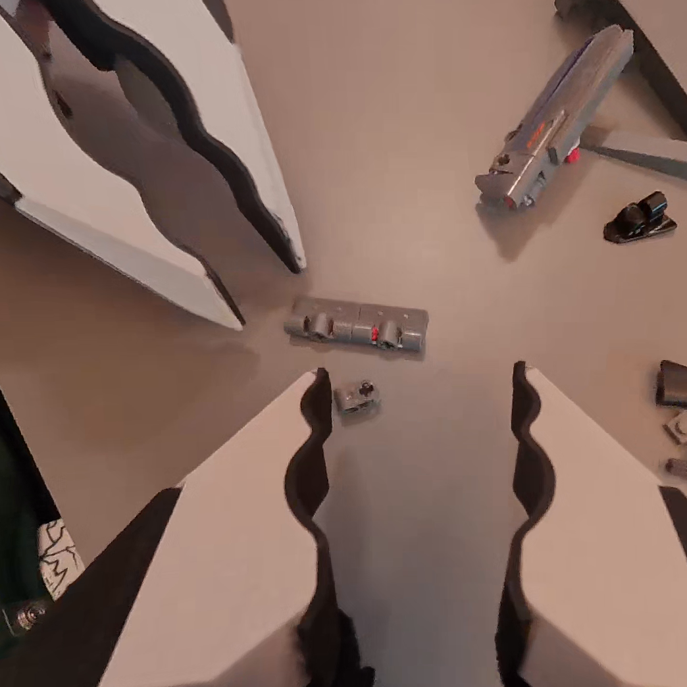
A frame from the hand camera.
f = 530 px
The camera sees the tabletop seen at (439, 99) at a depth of 219 mm.
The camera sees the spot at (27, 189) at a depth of 148 mm.
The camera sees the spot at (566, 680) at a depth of 59 mm.
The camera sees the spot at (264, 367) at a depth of 194 mm.
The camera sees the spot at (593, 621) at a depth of 60 mm.
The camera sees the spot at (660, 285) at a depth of 173 mm.
